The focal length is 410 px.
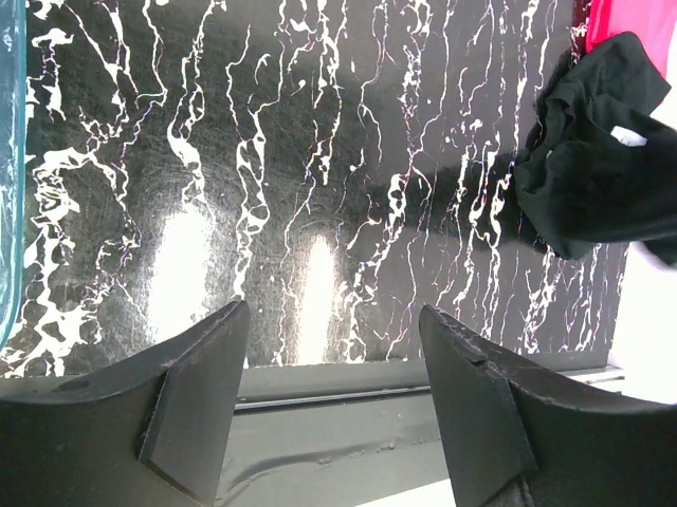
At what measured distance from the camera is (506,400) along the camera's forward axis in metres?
0.075

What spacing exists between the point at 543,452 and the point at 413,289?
408 millimetres

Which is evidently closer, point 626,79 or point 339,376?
point 339,376

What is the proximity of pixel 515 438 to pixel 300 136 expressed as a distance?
33.7 cm

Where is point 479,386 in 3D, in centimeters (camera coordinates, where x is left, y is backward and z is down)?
(-3.0, -8.9, 2.8)

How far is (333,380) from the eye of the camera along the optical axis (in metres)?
0.423

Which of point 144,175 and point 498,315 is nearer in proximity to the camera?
point 144,175

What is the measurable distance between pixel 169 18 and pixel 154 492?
328 millimetres

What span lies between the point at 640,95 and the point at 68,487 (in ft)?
2.662

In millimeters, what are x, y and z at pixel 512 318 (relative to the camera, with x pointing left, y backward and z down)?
(-242, -578, 86)

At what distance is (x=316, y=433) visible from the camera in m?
0.414

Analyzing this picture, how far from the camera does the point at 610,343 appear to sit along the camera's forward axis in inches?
29.82

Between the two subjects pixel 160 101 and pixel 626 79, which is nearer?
pixel 160 101

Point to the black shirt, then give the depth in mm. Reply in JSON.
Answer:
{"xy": [603, 158], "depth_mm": 506}

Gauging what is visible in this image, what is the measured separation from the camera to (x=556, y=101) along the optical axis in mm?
549

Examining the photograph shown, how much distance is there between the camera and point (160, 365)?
0.084 meters

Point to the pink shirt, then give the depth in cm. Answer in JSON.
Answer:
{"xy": [635, 21], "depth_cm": 64.1}

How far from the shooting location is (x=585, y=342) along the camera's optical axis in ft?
2.297

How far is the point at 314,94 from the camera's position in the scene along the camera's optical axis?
0.373 meters
